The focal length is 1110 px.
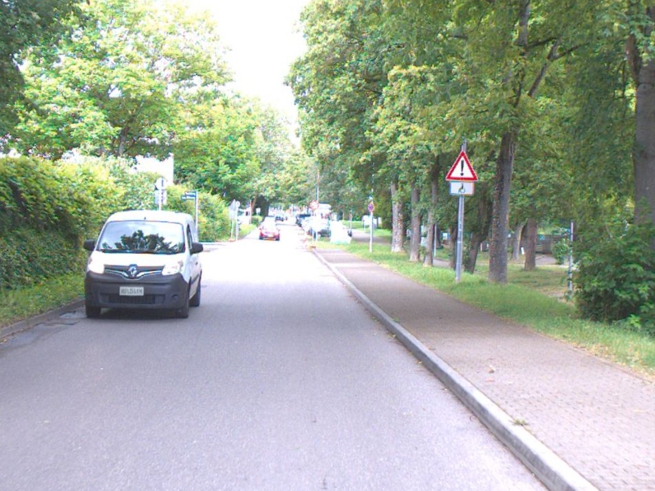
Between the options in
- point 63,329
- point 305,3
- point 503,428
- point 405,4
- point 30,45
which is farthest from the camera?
point 305,3

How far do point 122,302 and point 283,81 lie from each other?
2630cm

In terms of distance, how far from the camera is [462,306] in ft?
69.7

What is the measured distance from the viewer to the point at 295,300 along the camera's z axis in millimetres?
24051

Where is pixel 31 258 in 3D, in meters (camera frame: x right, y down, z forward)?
(-5.48, 0.24, 20.54)

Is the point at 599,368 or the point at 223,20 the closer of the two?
the point at 599,368

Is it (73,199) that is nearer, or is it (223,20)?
(73,199)

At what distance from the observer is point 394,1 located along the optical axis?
84.2ft

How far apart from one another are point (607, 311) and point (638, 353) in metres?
5.21

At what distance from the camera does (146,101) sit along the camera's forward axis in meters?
55.5

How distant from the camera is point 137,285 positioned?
1885 centimetres

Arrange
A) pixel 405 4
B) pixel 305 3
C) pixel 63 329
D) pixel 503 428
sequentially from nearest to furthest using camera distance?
pixel 503 428
pixel 63 329
pixel 405 4
pixel 305 3

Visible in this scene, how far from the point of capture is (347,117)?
43.0 metres

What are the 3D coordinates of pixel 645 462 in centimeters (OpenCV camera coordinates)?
(199, 130, 698)

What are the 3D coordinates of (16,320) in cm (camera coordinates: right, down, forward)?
(-463, 106, 1655)

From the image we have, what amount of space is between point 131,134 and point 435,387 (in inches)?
1962

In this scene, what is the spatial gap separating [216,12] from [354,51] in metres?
15.5

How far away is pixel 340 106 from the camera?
41.9m

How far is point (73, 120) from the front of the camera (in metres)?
53.1

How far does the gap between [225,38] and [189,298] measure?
39.5 m

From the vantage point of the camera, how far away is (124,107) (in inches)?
2204

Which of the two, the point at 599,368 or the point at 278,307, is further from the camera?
the point at 278,307

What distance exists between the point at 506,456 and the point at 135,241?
14.4 metres
